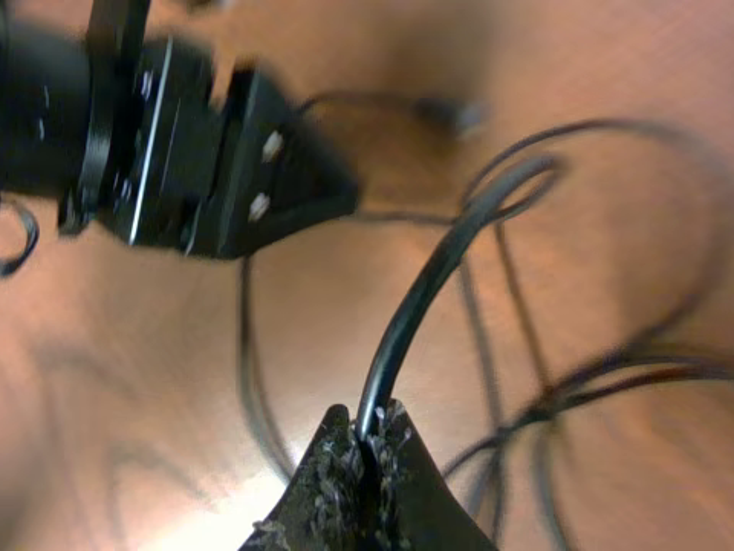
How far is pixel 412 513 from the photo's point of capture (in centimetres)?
5.8

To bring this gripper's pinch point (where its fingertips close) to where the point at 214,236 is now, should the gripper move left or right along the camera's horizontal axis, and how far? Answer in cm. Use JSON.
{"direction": "left", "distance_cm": 4.7}

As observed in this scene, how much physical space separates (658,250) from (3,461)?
433 mm

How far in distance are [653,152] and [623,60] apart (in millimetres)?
63

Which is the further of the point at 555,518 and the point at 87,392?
the point at 87,392

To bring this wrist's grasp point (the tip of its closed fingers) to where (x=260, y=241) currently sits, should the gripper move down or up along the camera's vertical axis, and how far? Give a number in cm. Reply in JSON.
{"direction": "up", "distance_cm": 4.7}

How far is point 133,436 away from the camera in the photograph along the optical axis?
0.312 meters

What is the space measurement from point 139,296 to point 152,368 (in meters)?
0.052

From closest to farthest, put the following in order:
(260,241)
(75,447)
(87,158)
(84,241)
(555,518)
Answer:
(87,158) < (260,241) < (555,518) < (75,447) < (84,241)

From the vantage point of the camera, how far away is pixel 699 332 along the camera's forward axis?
0.257 m

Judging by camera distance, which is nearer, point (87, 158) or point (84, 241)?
point (87, 158)

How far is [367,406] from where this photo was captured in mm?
92

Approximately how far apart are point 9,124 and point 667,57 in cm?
33.5

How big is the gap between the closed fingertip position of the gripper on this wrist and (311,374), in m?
0.206

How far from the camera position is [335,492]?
6.3 centimetres

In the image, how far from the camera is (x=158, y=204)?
15.1 cm

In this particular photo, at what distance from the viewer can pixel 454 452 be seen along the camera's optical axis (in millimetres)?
268

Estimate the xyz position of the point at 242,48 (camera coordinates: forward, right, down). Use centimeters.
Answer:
(37.5, -9.6, -17.4)

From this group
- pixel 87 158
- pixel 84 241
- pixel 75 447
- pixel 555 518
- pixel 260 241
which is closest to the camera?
pixel 87 158

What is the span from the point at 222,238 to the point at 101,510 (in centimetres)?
24.4

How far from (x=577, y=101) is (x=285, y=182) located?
0.213 meters

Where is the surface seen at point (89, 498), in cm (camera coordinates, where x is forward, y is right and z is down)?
(30.9, -17.7, 14.2)

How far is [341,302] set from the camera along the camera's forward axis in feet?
0.998

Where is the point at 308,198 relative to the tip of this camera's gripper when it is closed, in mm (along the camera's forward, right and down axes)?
(99, -20, -65)

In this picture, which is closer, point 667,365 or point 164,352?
point 667,365

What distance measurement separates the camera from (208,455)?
0.978 feet

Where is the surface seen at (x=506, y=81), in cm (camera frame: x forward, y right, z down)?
(31.7, 8.9, -12.3)
